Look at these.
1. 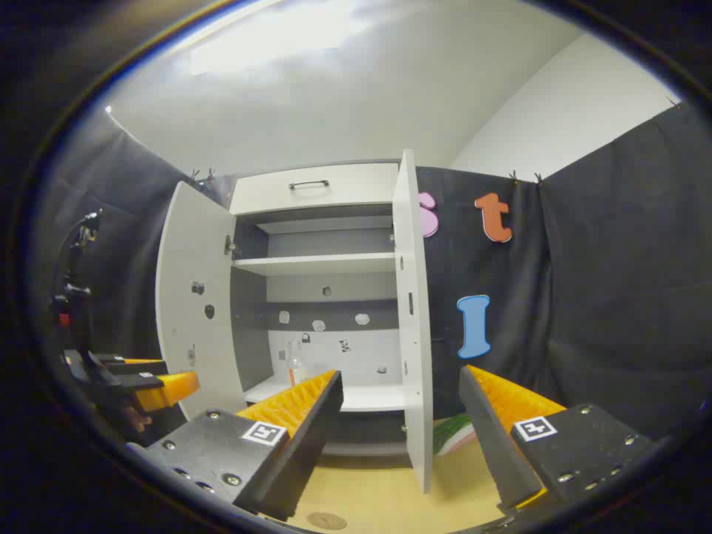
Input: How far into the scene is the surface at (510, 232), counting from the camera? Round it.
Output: 98 cm.
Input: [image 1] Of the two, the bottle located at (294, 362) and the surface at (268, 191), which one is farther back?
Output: The bottle located at (294, 362).
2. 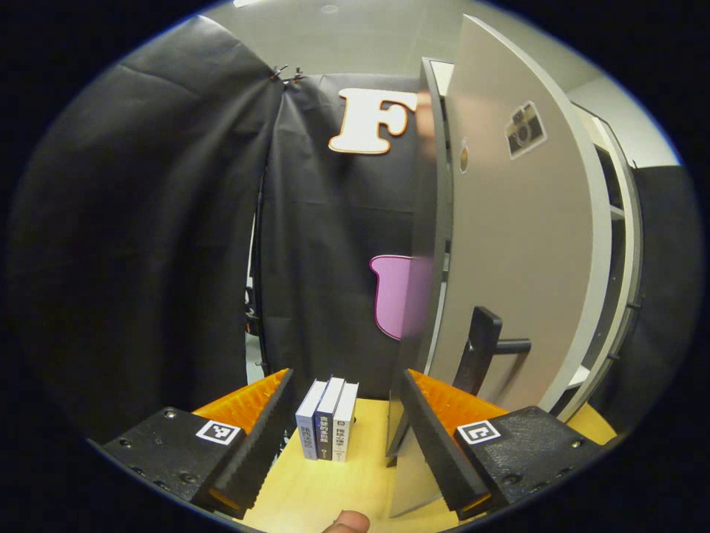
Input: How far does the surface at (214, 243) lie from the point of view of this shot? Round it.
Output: 50 cm.
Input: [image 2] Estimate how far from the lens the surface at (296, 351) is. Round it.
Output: 69 cm.
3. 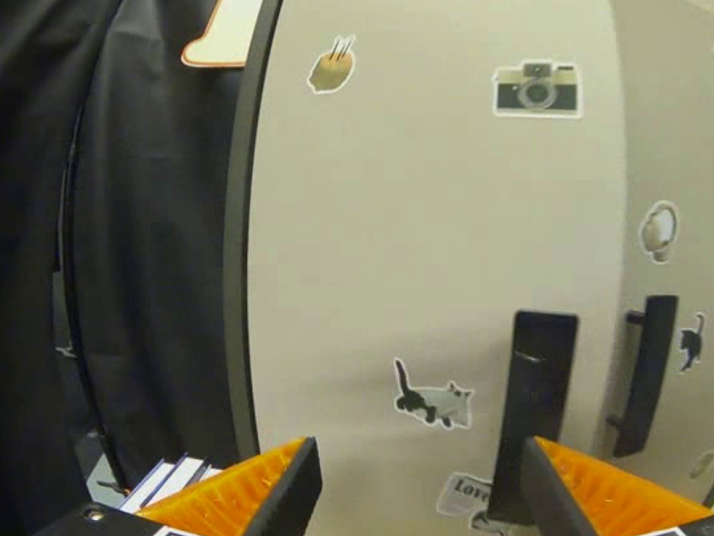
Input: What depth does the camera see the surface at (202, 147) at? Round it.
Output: 64 cm.
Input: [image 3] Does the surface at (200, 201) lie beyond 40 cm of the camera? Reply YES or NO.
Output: YES.
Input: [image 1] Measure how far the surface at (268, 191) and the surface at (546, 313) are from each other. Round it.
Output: 133 cm.
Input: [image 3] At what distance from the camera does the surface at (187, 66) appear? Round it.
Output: 61 cm.
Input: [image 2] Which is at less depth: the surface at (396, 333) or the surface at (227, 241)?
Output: The surface at (227, 241).
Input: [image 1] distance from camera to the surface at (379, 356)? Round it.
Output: 82 cm.
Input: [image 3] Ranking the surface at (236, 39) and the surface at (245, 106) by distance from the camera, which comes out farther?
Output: The surface at (236, 39).
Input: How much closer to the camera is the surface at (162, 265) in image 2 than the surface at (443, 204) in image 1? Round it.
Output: 64 cm.
